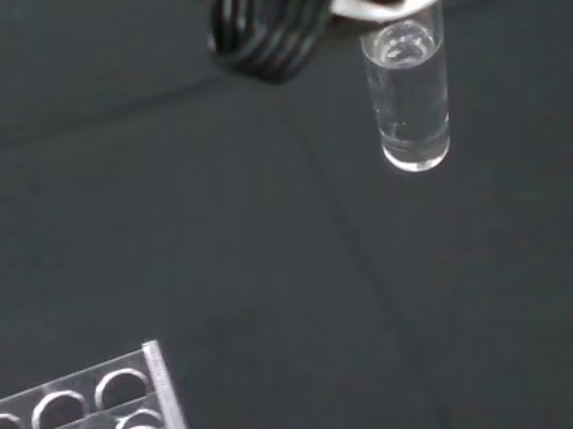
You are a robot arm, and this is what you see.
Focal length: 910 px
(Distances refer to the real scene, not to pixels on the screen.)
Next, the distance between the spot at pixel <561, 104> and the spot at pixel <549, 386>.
It's about 17.4 cm.
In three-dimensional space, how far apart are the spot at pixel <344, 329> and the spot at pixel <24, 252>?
I'd say 17.2 cm.
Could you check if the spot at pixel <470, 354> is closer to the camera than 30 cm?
No
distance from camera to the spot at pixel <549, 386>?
Its depth is about 41.4 cm.
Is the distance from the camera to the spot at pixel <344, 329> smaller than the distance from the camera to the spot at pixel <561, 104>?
Yes
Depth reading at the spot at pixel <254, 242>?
47.0 cm or so.
